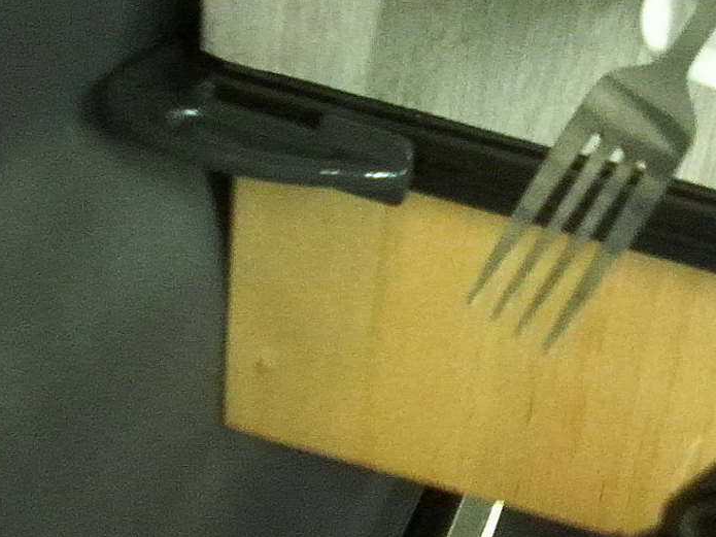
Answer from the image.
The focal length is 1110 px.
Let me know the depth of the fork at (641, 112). 21.3 cm.
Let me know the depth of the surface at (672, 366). 38.6 cm.
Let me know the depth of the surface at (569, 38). 34.2 cm.
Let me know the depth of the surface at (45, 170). 34.1 cm.
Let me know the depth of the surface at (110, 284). 37.8 cm.
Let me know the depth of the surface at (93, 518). 38.2 cm.
